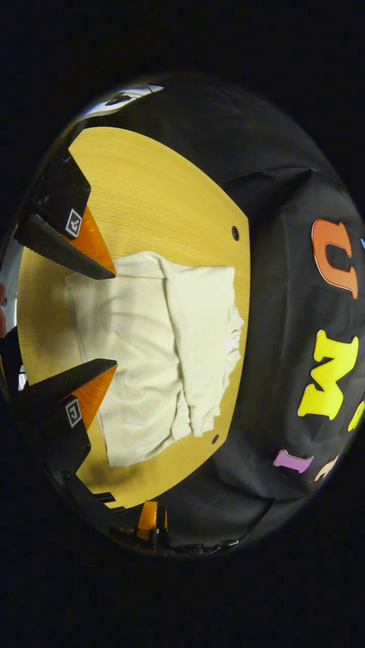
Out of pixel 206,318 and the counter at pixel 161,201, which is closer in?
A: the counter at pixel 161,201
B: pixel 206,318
A
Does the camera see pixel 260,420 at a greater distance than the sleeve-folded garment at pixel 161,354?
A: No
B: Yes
B
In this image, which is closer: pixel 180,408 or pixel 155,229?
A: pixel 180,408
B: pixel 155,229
B
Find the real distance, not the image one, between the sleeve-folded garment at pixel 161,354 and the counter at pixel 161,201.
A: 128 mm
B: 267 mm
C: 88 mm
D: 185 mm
B
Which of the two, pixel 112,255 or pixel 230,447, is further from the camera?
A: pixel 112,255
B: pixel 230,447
B
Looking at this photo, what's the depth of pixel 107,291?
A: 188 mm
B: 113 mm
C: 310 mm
A
